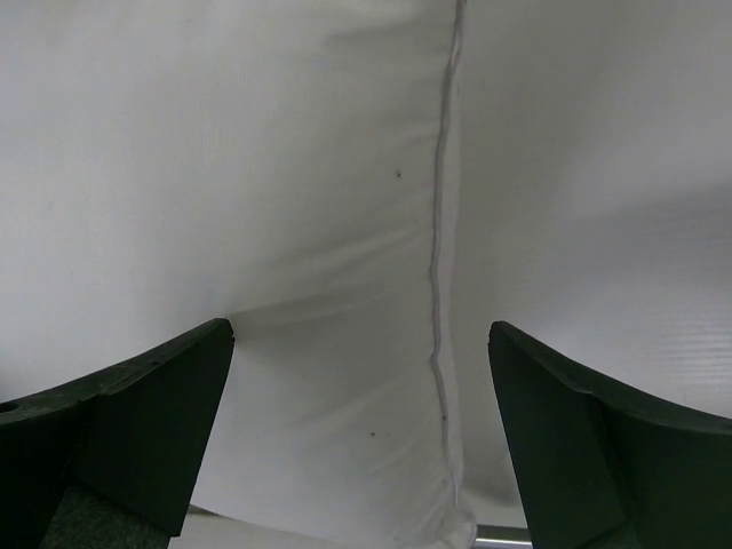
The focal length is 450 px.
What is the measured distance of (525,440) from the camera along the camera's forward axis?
0.371 feet

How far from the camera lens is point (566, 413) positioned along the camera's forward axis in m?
0.088

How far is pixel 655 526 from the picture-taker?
0.064 m

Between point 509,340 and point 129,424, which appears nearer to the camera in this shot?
point 129,424

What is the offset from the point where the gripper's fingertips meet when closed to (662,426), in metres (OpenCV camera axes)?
(0.047, 0.003, -0.086)

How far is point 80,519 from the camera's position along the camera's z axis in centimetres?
7.5

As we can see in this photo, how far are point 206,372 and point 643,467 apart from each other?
10.8cm

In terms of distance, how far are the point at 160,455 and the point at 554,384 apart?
0.089m

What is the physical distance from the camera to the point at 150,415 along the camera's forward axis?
96 mm

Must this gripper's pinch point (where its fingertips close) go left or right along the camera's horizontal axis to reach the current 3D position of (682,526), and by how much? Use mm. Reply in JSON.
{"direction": "right", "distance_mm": 47}

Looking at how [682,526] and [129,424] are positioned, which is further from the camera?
[129,424]

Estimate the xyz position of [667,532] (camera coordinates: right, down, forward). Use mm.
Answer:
(41, 37, 62)

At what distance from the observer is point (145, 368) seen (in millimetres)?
97

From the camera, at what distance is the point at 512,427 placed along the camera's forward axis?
0.123 meters

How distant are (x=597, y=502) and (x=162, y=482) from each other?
3.60 inches

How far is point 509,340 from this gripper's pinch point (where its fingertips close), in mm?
49

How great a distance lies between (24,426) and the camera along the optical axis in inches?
2.46

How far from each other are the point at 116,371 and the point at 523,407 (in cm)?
9.7

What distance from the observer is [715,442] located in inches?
1.97

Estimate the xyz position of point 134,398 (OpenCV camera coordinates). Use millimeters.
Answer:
(-49, 26, 90)

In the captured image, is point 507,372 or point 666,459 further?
point 507,372

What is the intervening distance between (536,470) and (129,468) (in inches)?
3.49

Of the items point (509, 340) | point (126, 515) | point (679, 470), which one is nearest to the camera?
point (679, 470)

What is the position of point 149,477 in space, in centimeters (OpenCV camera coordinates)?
(-4.9, 4.4, 9.6)

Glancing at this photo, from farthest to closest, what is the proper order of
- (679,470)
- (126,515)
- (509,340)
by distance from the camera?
(509,340) > (126,515) > (679,470)
